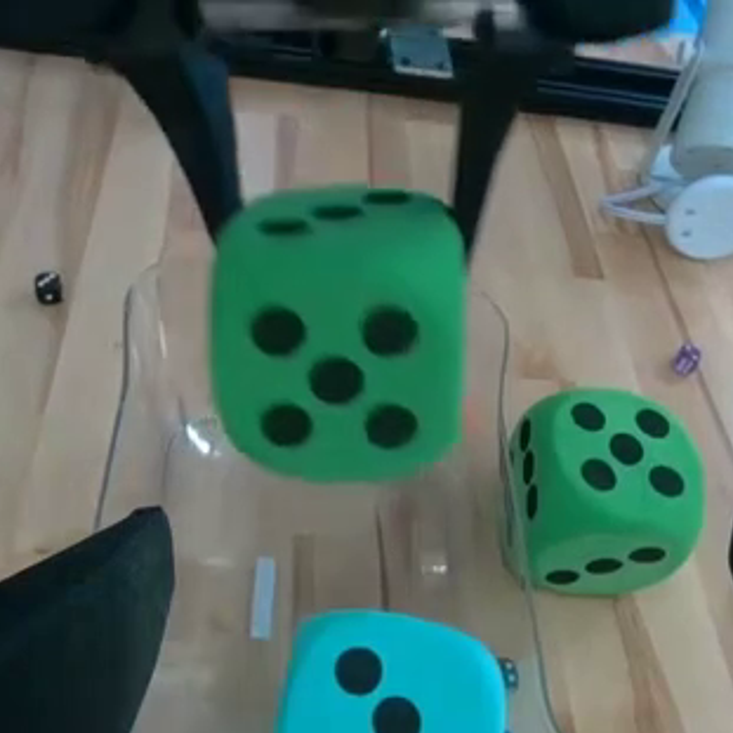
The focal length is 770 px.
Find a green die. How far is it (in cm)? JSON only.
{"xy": [340, 272], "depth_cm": 21.8}
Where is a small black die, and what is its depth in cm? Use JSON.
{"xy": [45, 281], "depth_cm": 44.1}
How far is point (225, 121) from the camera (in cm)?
24.4
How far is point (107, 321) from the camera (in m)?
0.446
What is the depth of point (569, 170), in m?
0.621
